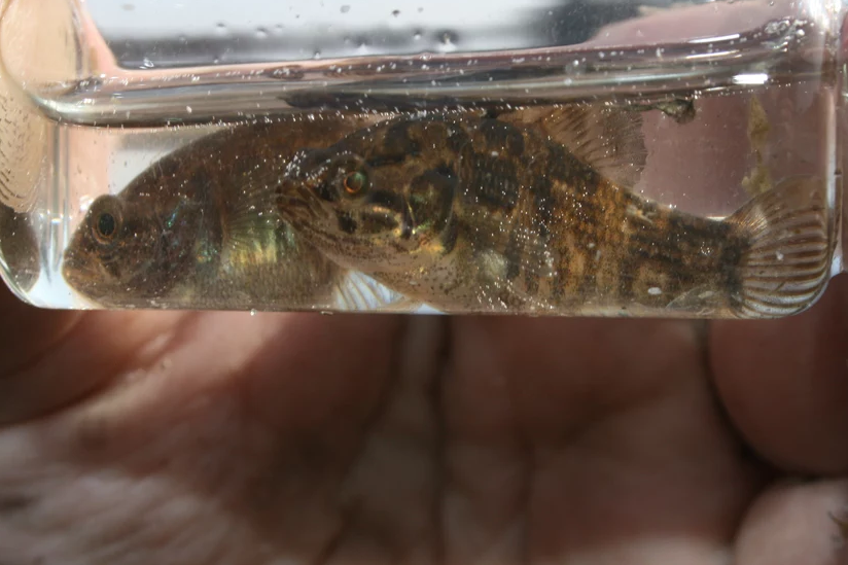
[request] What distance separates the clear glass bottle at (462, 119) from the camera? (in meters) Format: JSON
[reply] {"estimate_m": 0.060}
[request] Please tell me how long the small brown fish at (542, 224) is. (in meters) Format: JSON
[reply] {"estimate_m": 0.033}
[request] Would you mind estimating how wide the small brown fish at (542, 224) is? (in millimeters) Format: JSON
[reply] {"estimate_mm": 12}
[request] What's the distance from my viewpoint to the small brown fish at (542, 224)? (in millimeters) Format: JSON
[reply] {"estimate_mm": 60}
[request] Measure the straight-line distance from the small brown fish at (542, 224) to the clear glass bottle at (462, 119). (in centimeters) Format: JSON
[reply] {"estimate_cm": 0.8}
